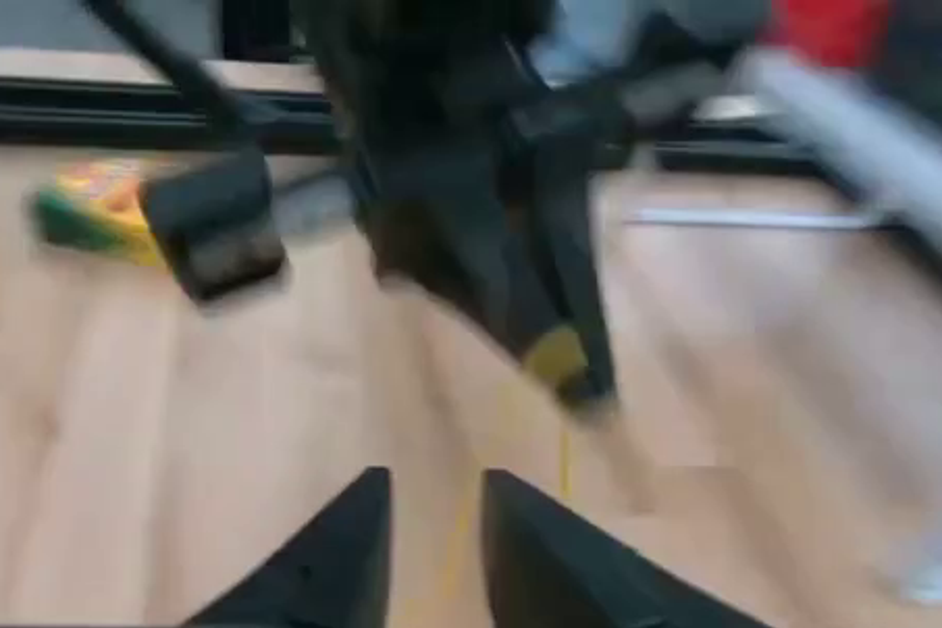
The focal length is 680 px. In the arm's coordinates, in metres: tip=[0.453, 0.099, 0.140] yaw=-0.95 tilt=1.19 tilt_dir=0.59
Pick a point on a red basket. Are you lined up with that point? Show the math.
Red basket: pixel (826, 32)
Going straight down, the gripper lands: below the picture
Error right in the picture: about 0.222 m
Error up in the picture: about 0.310 m
Picture right, in the arm's axes = (cos(yaw), sin(yaw)) = (cos(-0.95), sin(-0.95)) = (0.582, -0.813)
Picture up, in the arm's axes = (-sin(yaw), cos(yaw)) = (0.813, 0.582)
Move = error right * picture right + error up * picture up = 0.222 * (0.582, -0.813) + 0.310 * (0.813, 0.582) = (0.381, 0.000) m
New position = tip + move = (0.453, 0.099) + (0.381, 0.000) = (0.834, 0.099) m
Distance to move = sqrt(0.381^2 + 0.000^2) = 0.381 m
Lined up (within 0.02 m)? 0.381 >= 0.02, so no
